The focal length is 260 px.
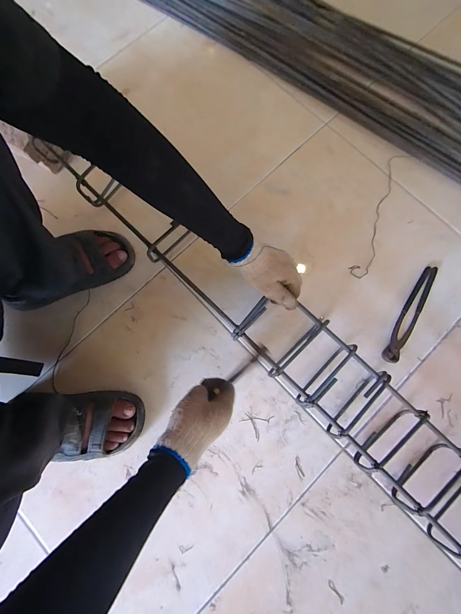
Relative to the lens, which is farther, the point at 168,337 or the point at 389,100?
the point at 389,100

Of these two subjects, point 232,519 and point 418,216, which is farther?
point 418,216

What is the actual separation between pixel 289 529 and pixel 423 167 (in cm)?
79.5

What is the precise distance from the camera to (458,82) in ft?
1.949

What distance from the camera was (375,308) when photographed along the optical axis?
1.714 ft

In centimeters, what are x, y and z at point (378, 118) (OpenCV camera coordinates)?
(34.4, -43.8, 60.1)

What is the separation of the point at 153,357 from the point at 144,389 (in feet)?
0.205

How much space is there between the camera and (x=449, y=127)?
0.589 metres

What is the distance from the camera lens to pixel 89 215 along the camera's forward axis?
0.572 metres

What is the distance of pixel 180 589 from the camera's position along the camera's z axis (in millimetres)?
445

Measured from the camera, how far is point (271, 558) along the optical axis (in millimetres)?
452

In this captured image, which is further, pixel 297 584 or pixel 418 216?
pixel 418 216

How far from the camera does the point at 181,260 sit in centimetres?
54.1

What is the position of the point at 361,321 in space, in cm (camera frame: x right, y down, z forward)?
(26.1, 2.9, 51.8)

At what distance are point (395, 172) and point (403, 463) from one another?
1.977ft

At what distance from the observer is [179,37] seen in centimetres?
64.2

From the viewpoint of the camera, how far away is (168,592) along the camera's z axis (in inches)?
17.50

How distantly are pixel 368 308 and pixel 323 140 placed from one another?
15.86 inches

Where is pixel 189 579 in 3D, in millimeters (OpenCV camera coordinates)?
(-70, 470, 447)

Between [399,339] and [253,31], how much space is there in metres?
0.798

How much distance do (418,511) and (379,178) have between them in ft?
2.069
